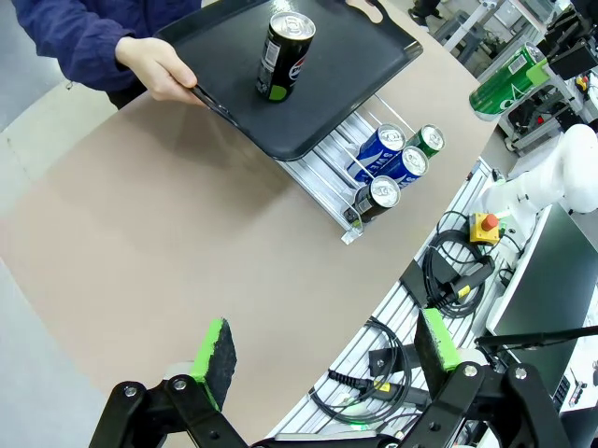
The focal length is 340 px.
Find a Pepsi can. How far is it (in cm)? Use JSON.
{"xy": [385, 144], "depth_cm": 50.8}
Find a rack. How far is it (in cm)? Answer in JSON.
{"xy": [320, 172], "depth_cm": 61.5}
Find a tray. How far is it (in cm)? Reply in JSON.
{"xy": [356, 55], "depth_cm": 52.1}
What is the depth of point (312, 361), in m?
0.527
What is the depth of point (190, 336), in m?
0.488
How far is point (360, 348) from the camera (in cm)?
70.2
